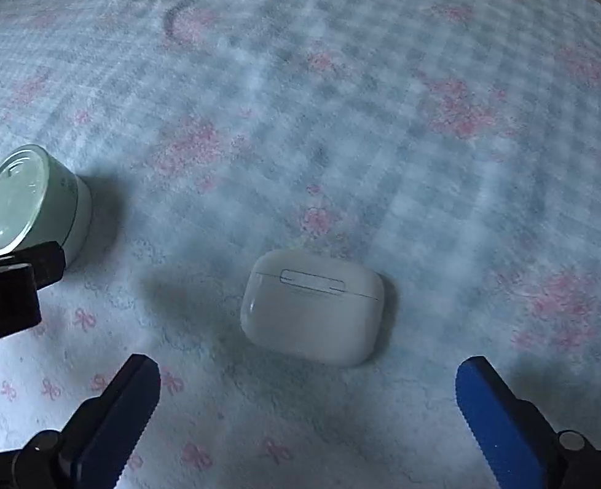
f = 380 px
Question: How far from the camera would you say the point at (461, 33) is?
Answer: From the viewpoint of this photo, the point at (461, 33) is 20.2 centimeters away.

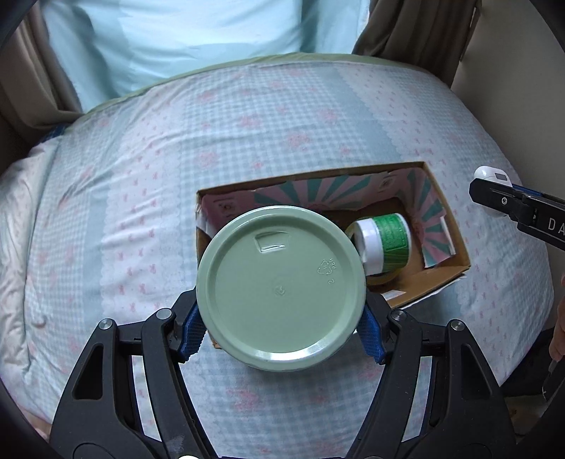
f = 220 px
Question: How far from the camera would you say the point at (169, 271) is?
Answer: From the viewpoint of this photo, the point at (169, 271) is 29.0 centimeters away.

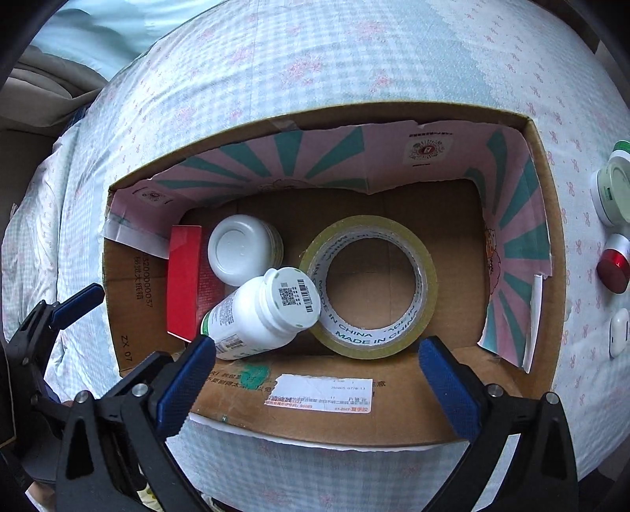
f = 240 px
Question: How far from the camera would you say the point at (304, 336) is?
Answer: From the viewpoint of this photo, the point at (304, 336) is 19.7 centimeters away.

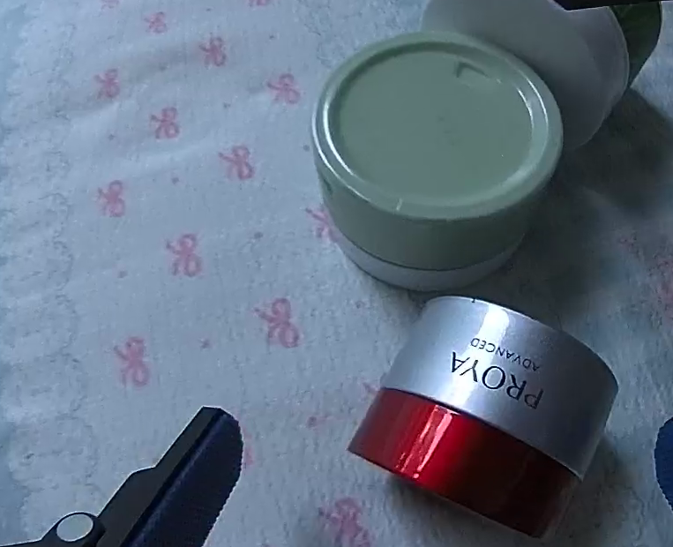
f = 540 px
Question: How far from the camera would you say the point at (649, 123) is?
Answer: From the viewpoint of this photo, the point at (649, 123) is 17.5 centimeters away.

